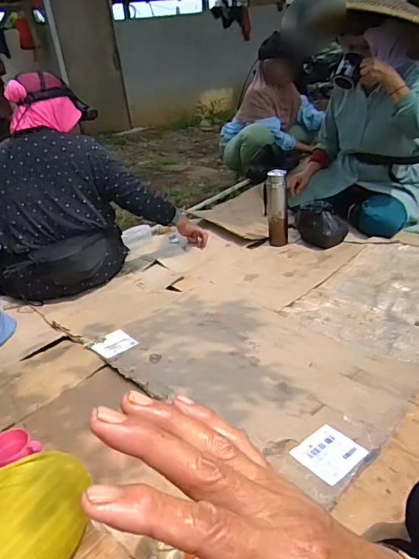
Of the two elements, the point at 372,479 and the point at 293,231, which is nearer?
the point at 372,479

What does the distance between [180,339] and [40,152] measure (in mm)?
801

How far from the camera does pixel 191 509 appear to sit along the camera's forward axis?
0.556 ft

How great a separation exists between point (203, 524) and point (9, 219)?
60.41 inches

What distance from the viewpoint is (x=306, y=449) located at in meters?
0.84

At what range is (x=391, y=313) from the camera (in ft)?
4.27

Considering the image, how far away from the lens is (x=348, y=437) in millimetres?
860

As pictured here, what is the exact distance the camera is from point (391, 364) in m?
1.05

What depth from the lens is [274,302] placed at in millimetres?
1398

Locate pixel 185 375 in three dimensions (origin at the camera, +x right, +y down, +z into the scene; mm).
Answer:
(-58, 232, 1062)

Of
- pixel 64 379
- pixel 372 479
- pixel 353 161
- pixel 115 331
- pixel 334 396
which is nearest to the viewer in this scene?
pixel 372 479

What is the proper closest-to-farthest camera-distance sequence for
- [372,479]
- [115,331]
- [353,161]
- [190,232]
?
1. [372,479]
2. [115,331]
3. [190,232]
4. [353,161]

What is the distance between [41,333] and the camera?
4.559 feet

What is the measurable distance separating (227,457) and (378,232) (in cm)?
173.8

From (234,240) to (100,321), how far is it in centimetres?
69.7

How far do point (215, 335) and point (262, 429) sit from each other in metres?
0.38

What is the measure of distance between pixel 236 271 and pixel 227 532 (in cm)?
147.1

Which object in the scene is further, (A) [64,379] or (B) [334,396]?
(A) [64,379]

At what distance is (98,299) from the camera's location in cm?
155.5

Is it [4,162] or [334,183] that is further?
[334,183]

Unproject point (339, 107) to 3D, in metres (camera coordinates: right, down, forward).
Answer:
(0.595, -0.786, 2.005)

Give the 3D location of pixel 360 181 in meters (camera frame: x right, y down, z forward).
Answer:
(0.692, -0.449, 2.014)

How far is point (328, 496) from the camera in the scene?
734mm
